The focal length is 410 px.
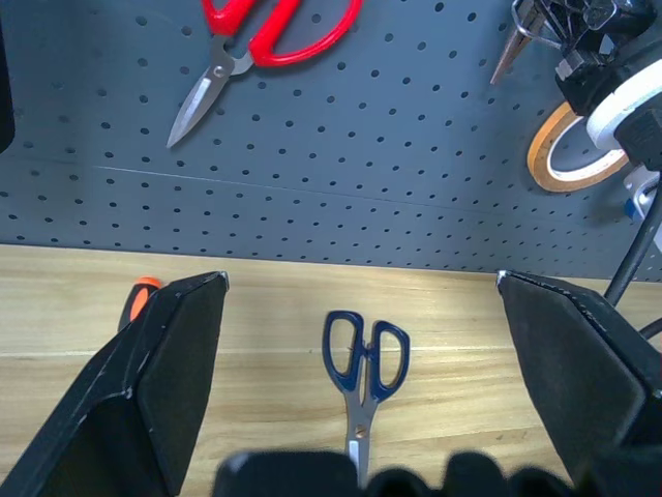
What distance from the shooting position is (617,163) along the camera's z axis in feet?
1.16

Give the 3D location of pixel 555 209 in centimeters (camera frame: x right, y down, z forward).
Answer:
(22.0, -4.0, 39.4)

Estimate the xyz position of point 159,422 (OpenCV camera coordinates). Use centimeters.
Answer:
(-2.8, 2.8, 6.6)

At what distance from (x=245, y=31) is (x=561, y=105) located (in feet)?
0.77

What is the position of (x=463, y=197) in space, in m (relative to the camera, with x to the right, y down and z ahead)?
(0.120, -0.048, 0.366)

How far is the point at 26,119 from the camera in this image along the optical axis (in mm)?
262

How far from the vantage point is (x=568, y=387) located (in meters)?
0.08

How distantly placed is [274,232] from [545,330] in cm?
30.2

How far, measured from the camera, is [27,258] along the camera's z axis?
0.33 m

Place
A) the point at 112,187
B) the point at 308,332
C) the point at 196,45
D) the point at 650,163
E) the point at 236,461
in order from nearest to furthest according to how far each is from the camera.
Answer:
the point at 236,461 < the point at 650,163 < the point at 196,45 < the point at 112,187 < the point at 308,332

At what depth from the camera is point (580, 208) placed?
398 mm

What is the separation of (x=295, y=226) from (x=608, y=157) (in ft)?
0.92

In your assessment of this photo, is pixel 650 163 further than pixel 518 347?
Yes

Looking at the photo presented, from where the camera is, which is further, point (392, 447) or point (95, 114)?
point (392, 447)

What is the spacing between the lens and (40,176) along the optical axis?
0.30 metres

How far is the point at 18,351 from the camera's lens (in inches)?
11.37

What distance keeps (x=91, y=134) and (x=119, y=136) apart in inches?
0.70

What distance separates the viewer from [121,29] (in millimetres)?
230

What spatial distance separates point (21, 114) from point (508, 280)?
304 mm

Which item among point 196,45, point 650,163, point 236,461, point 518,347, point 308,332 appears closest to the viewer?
point 236,461

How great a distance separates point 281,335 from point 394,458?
13.1 centimetres

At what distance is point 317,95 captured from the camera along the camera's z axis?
277mm

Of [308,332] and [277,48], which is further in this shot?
[308,332]
